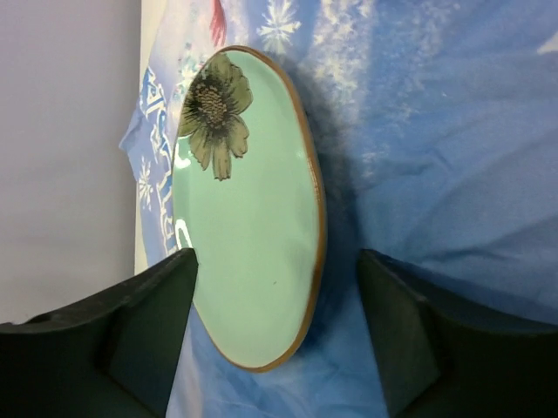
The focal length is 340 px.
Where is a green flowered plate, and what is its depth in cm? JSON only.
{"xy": [248, 245], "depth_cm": 22.1}
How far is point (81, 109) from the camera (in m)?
0.50
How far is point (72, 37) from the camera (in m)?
0.46
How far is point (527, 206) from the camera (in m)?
0.10
